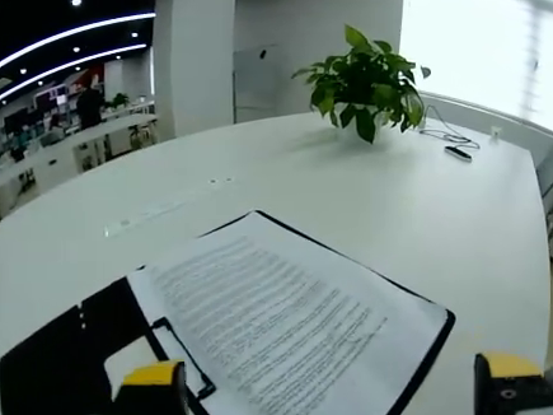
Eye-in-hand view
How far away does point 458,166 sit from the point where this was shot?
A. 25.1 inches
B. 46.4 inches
A
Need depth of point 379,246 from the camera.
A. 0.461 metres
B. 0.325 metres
B
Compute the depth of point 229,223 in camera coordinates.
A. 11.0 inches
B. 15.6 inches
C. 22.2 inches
B
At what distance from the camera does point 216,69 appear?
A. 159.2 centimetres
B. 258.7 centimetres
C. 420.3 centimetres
B
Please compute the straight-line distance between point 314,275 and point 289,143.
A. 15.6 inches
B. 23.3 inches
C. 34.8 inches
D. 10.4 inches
B
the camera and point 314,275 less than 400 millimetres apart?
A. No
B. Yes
B
